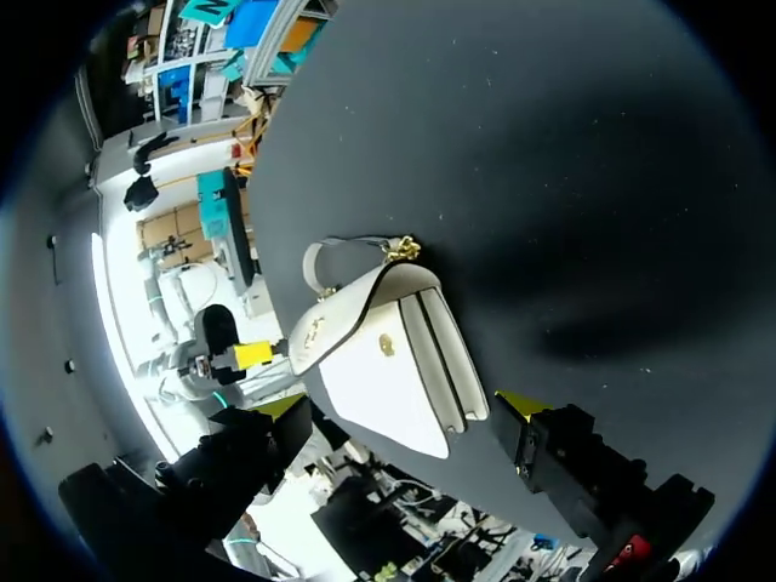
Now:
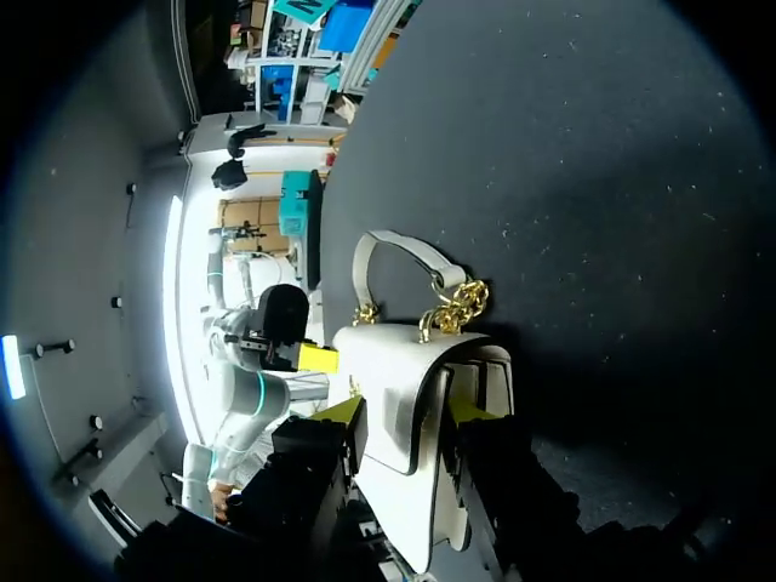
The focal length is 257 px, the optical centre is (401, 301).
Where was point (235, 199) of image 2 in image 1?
[151, 217]
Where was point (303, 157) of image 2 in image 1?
[210, 155]
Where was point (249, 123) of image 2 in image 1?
[151, 134]
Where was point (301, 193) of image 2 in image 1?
[218, 193]
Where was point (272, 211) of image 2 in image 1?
[190, 218]
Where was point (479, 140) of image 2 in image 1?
[409, 150]
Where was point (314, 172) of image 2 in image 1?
[227, 170]
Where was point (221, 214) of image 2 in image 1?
[140, 236]
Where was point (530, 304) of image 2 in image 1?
[463, 265]
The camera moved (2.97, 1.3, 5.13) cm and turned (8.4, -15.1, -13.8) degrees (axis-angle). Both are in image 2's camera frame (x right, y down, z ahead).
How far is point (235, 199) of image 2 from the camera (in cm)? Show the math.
In image 1: (151, 217)
Lens distortion: too large to triangulate
Depth by eye: about 277.0 cm
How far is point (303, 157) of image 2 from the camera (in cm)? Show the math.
In image 1: (210, 155)
Lens distortion: too large to triangulate
Depth by eye: about 302.2 cm
